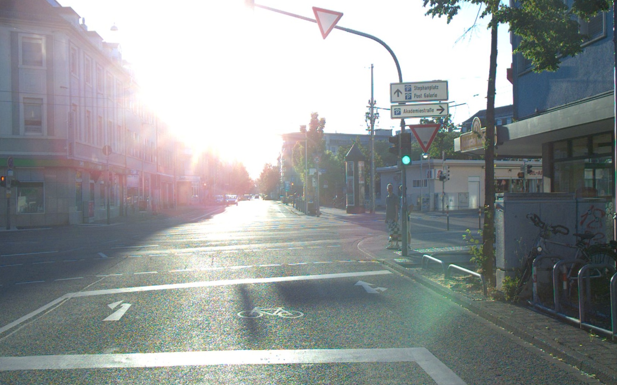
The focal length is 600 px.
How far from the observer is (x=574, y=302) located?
8.17 meters

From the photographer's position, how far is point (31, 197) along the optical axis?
34.7 metres

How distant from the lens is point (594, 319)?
709 centimetres

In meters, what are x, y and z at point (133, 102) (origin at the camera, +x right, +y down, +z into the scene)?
(-15.59, -7.64, 53.69)

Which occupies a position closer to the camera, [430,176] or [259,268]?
[259,268]

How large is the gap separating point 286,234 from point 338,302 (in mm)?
14870

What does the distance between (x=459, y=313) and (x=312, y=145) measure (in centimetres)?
4427

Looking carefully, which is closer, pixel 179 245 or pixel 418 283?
pixel 418 283

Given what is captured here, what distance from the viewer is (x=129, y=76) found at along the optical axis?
166 feet

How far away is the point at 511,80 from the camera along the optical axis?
19745 millimetres

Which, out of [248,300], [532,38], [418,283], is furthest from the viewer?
[418,283]

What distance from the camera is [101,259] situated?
1517cm

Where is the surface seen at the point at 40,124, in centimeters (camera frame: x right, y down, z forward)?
(-1539, -374, 3493)

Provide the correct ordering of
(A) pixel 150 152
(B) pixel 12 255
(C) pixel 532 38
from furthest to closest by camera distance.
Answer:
(A) pixel 150 152, (B) pixel 12 255, (C) pixel 532 38

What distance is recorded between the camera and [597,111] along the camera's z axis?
11.7 meters

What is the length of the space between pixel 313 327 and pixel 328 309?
736 centimetres

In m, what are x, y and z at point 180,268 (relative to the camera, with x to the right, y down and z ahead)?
(-2.76, 1.58, 13.03)

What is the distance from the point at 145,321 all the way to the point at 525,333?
453 centimetres

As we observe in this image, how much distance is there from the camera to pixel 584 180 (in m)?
21.6

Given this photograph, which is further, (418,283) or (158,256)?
(158,256)

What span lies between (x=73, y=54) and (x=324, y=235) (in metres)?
23.0

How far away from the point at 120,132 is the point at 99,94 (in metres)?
7.17

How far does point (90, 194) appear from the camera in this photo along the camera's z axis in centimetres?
4115
